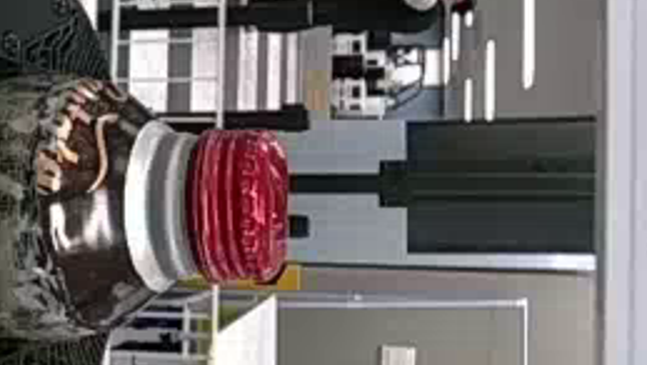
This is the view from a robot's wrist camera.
Tell me the distance between the camera and the point at [615, 351]. Report lengths in cm. Digits only.
Answer: 32
Could you estimate how far the point at [583, 151] is from the camera? Report lengths in cm. Digits only.
Answer: 124
Determine whether the point at [558, 308] is positioned at a distance of less than 360 centimeters from the camera. Yes or no?
Answer: yes
How far into the scene is the point at [338, 356], counting from the camera? Report lengths in cm. Digits only.
Answer: 200
Which is at a greater distance from the camera, the point at [573, 241] or the point at [358, 238]?
Answer: point at [358, 238]
